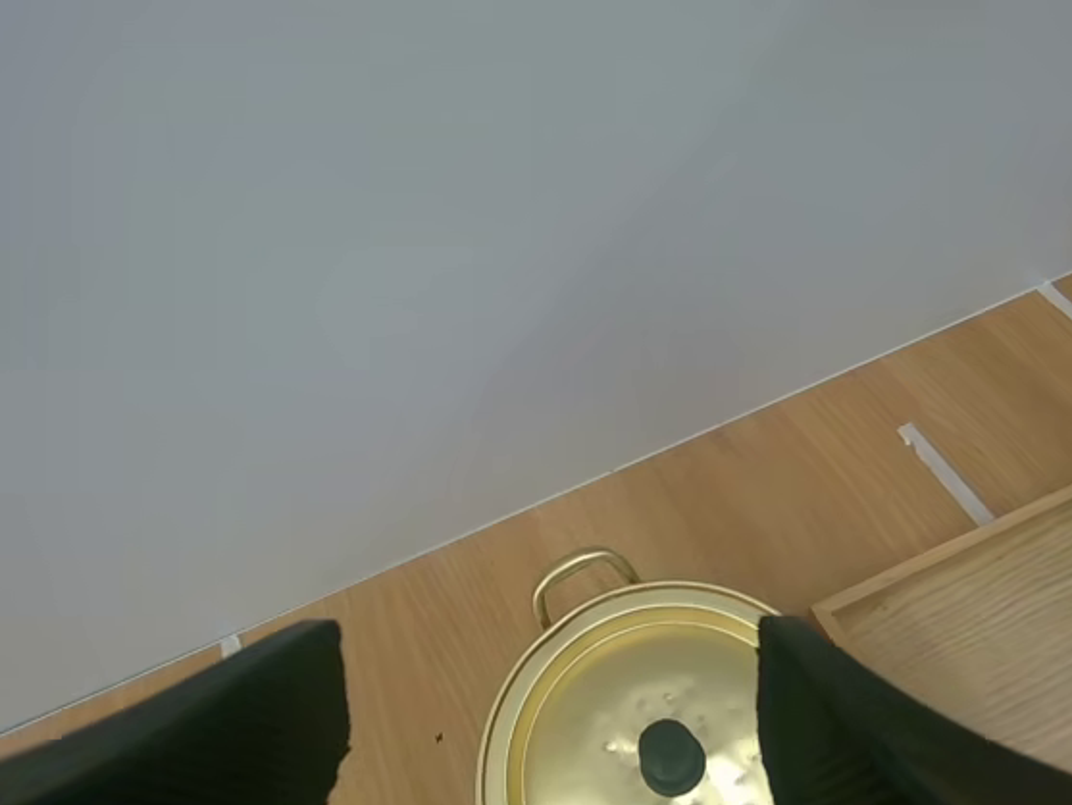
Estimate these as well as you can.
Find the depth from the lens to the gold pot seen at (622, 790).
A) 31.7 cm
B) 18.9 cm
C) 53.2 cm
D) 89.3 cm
A
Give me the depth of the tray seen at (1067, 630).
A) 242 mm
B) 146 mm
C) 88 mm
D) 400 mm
D
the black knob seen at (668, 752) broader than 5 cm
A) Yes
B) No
B
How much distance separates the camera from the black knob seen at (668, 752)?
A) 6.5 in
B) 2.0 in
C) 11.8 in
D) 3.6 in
C
